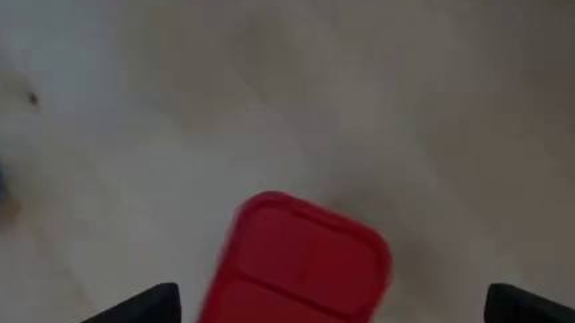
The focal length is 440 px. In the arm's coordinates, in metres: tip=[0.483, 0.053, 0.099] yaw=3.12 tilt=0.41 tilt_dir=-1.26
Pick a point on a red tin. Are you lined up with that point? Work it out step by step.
Red tin: pixel (290, 312)
Where the gripper would land: (335, 293)
Offset right in the picture ~ -0.013 m
Offset up in the picture ~ -0.005 m
Picture right, in the arm's axes = (cos(yaw), sin(yaw)) = (cos(3.12), sin(3.12)) = (-1.000, 0.022)
Picture up, in the arm's axes = (-sin(yaw), cos(yaw)) = (-0.022, -1.000)
Move = offset right * picture right + offset up * picture up = -0.013 * (-1.000, 0.022) + (-0.005) * (-0.022, -1.000) = (0.013, 0.005) m
New position = tip + move = (0.483, 0.053) + (0.013, 0.005) = (0.496, 0.058) m
Length of the move = sqrt(0.013**2 + 0.005**2) = 0.014 m
Lined up (within 0.02 m)? 0.014 < 0.02, so yes
